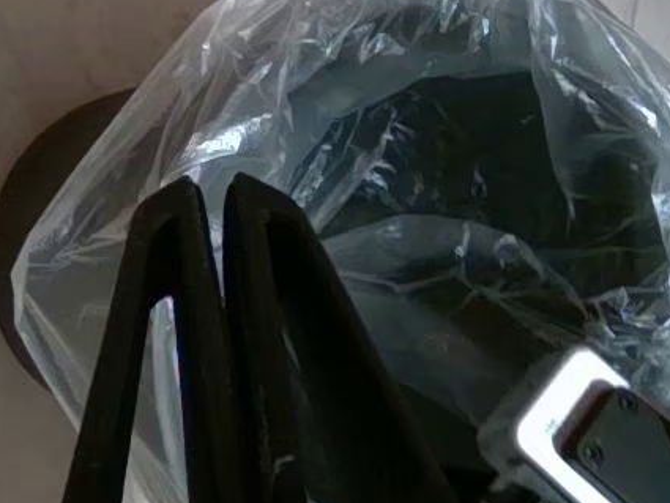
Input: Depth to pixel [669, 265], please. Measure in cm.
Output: 41.7cm
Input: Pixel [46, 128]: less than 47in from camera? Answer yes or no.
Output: Yes
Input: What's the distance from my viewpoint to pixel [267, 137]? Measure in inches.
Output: 10.8in
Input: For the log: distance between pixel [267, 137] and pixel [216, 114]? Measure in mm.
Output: 18mm
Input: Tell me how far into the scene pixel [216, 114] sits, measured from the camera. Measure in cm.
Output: 26.2cm
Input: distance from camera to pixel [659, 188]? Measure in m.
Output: 0.410m
